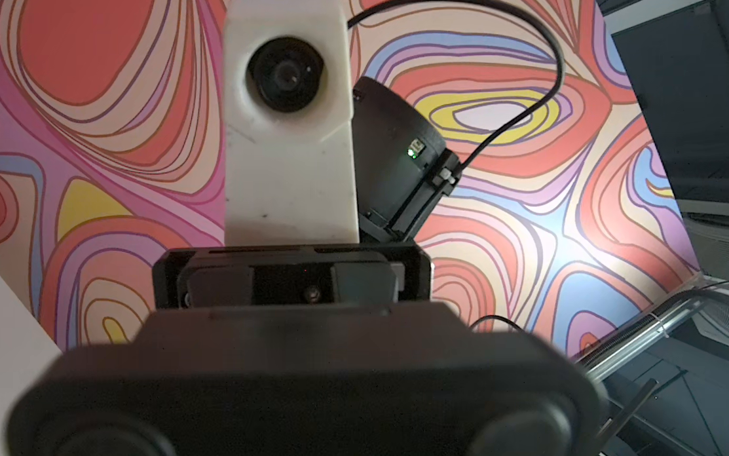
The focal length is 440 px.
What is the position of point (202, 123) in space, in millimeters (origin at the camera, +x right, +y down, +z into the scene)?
(-241, -143, 620)

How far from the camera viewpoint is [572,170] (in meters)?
0.782

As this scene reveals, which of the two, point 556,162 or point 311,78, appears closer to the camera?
point 311,78

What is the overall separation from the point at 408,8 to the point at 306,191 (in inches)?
23.82

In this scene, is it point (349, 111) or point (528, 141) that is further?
point (528, 141)

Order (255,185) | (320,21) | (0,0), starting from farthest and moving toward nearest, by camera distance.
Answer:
(0,0) → (255,185) → (320,21)

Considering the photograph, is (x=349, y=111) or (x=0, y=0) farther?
(x=0, y=0)

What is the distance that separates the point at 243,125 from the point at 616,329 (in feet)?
2.930

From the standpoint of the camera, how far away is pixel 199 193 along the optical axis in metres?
0.629

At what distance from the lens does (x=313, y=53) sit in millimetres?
126

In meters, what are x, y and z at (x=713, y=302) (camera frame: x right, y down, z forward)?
(0.578, 0.122, 0.859)

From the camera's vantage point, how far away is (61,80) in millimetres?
564

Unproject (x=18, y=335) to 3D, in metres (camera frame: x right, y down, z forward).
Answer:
(-0.439, 0.127, 0.484)

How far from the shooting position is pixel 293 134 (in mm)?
135

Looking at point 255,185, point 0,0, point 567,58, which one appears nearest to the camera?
point 255,185

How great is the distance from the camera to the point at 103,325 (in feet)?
2.015

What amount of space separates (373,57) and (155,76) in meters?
0.318

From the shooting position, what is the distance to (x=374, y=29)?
0.671 metres

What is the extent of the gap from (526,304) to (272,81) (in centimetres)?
75.2

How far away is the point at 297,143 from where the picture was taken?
13.8 cm

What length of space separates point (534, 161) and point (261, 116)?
2.291 ft

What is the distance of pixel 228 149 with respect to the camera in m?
0.141

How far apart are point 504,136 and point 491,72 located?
0.093 m
